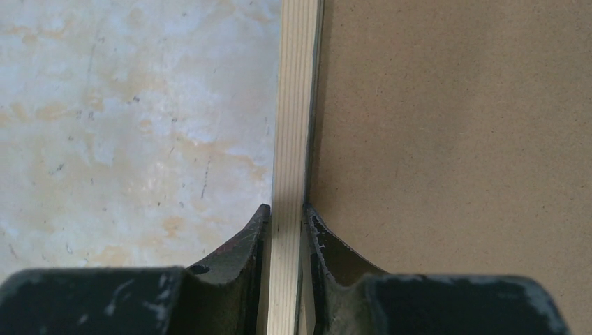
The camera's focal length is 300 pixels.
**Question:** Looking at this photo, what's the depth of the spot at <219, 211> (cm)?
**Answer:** approximately 16.7 cm

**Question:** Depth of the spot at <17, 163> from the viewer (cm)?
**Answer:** approximately 17.2 cm

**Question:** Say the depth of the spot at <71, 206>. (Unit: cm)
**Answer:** approximately 17.6 cm

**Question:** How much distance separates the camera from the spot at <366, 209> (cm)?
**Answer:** approximately 15.2 cm

